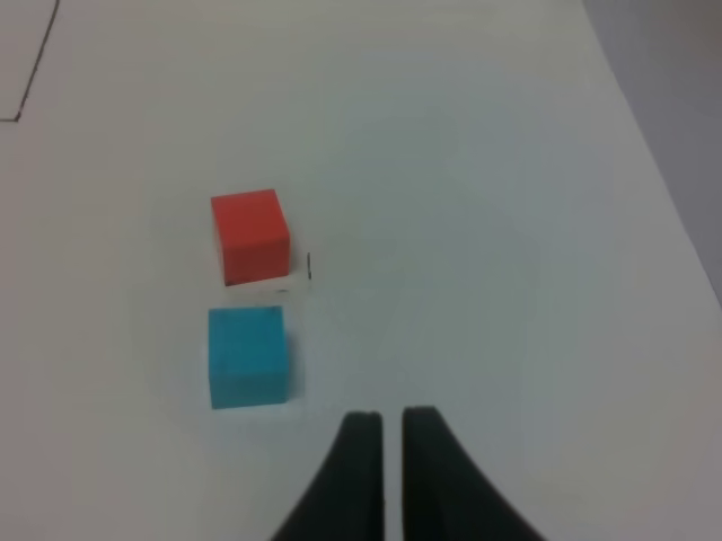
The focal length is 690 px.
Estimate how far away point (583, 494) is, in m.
0.373
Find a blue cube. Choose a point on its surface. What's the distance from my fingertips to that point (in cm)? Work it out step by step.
Where the fingertips would meet: at (377, 442), depth ≈ 12.0 cm
Blue cube: at (246, 338), depth ≈ 36.3 cm
Forward = object depth − fingertip depth = 36.3 − 12.0 = 24.3 cm
Right of the fingertips ≈ -6.4 cm
Down from the fingertips ≈ 0.6 cm
Total distance = √(forward² + right² + down²) = √(24.3² + (-6.4)² + 0.6²) = 25.1 cm
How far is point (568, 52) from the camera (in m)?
0.637
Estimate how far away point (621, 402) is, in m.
0.413
